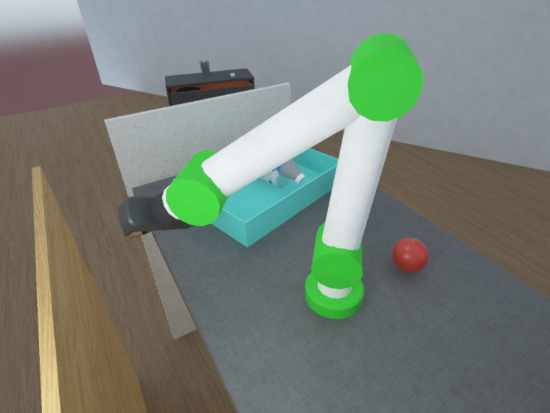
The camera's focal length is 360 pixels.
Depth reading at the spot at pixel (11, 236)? 239.6 cm
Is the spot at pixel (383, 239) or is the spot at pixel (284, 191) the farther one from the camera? the spot at pixel (284, 191)
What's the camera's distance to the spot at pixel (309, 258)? 83.9 cm
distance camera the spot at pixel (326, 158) 110.4 cm
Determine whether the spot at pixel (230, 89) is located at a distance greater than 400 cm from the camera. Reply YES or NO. NO
